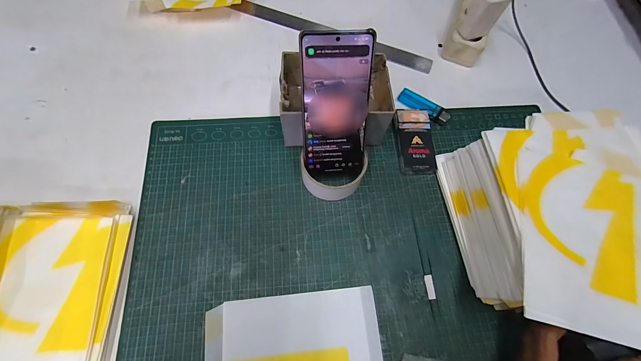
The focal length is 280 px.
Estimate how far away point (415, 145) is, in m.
0.396
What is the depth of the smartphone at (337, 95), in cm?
32.3
